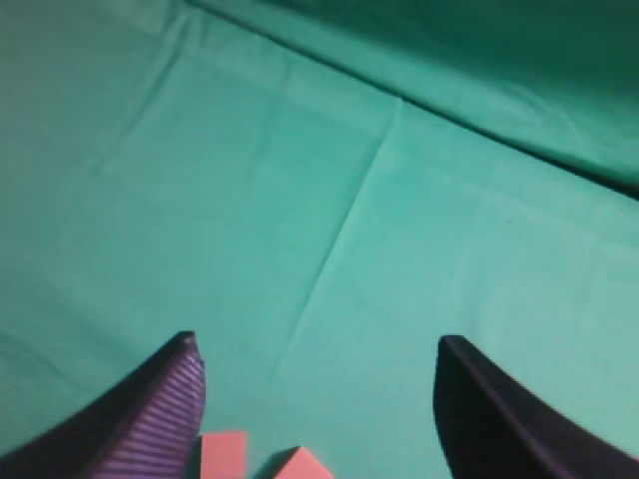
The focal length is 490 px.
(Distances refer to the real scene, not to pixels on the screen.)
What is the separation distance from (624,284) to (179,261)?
41.5 centimetres

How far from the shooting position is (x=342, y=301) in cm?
42.8

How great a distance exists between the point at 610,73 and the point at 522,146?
12.2cm

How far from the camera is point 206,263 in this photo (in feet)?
1.409

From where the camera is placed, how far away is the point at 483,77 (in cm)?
47.9

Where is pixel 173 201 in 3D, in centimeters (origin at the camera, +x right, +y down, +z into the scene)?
(-13.6, -1.9, 45.0)

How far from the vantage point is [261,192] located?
1.511 ft

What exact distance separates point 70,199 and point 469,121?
400mm

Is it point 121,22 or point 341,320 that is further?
point 121,22

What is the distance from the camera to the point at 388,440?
0.389m

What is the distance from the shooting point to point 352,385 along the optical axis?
39.9 centimetres

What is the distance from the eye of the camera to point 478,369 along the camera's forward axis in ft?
0.317

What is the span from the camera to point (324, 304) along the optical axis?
1.389ft

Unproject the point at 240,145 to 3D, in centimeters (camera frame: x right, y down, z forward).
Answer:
(-8.0, -7.5, 47.9)

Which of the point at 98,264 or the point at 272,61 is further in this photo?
the point at 272,61

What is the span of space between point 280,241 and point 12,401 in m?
0.239

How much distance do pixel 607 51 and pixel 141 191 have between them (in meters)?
0.415

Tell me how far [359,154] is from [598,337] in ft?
0.906

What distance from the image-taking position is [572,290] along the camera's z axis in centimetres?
46.3

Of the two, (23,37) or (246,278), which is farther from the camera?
(23,37)

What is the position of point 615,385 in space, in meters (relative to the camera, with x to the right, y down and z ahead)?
(0.256, 0.143, 0.431)
